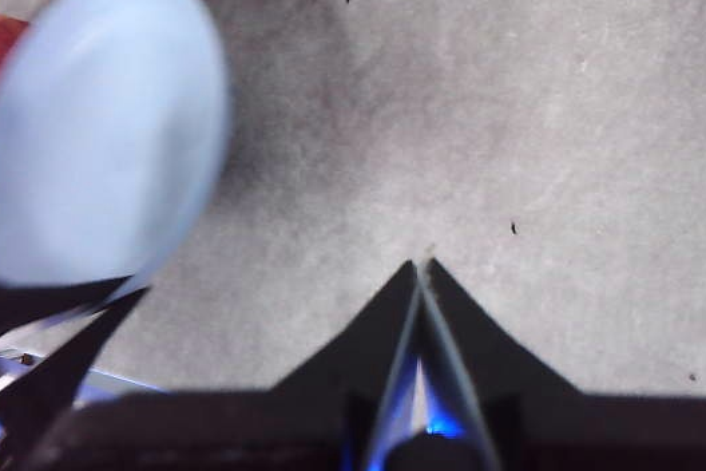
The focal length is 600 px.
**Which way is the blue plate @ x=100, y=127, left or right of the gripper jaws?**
left

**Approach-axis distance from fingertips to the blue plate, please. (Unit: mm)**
around 217 millimeters

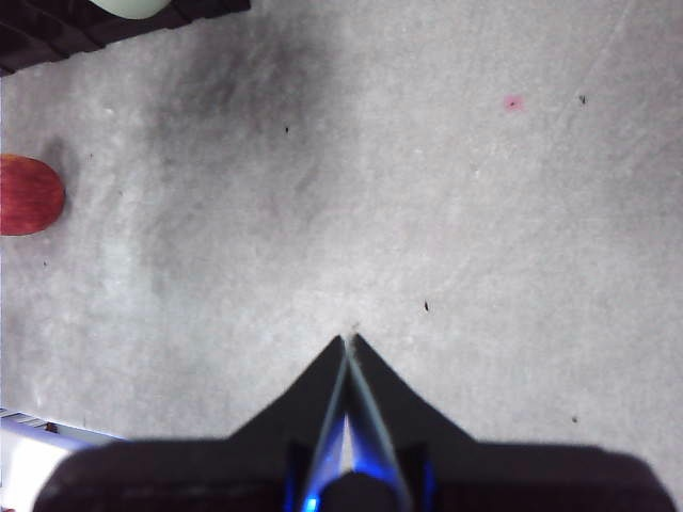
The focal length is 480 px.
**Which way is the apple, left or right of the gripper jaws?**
left

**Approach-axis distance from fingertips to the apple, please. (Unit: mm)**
around 299 millimeters

